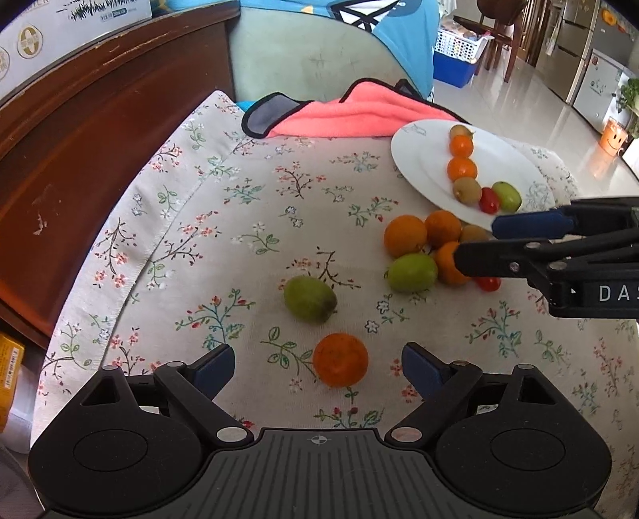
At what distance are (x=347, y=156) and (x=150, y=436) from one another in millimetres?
316

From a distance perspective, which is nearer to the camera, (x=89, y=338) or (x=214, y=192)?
(x=89, y=338)

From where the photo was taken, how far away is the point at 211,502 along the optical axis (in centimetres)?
3.9

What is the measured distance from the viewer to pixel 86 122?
16.3cm

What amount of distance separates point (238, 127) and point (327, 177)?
16.6 cm

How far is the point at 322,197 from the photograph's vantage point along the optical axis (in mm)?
265

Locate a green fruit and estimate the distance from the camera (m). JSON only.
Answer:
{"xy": [310, 298], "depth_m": 0.182}

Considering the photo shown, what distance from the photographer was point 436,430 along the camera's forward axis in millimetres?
61

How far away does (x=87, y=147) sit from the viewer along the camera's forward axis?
17.5 centimetres

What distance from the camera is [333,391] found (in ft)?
0.562

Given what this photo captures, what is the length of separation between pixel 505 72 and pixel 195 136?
2640 mm

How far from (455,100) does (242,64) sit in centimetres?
131.7

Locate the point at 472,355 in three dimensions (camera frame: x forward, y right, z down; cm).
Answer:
(18.1, 10.4, 5.4)

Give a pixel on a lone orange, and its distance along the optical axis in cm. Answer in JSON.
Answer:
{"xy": [340, 359], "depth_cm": 16.0}

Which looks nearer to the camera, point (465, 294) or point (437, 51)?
point (465, 294)

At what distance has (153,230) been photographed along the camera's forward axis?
0.236 metres

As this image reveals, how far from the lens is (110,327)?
18.5cm

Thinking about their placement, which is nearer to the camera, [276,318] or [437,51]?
[276,318]

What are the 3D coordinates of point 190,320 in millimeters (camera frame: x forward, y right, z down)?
(195, -92, 31)
